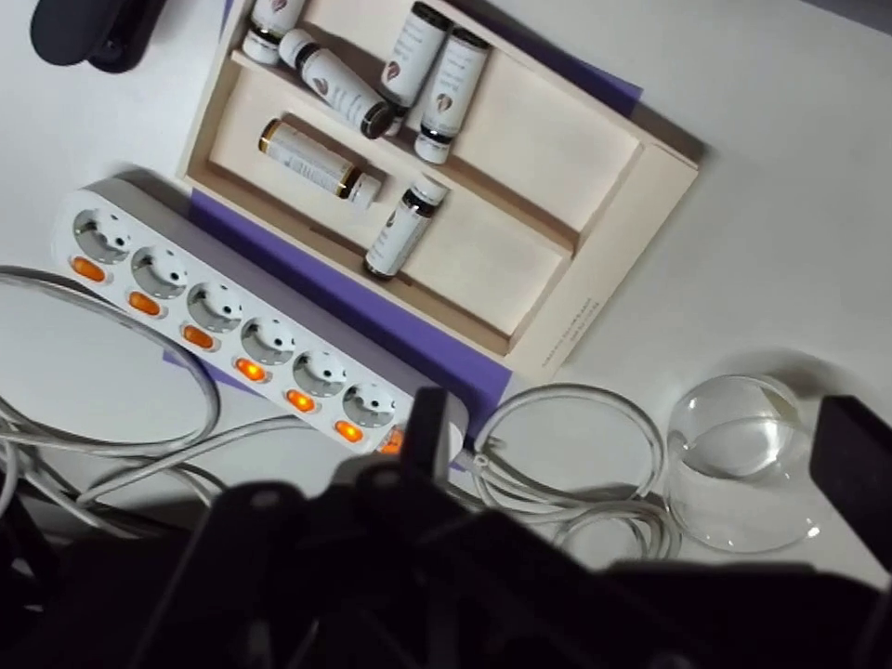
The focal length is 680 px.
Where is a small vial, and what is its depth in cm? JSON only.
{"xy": [419, 203], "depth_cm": 44.6}
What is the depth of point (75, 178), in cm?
48.4
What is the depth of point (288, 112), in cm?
44.9
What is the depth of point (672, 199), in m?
0.429
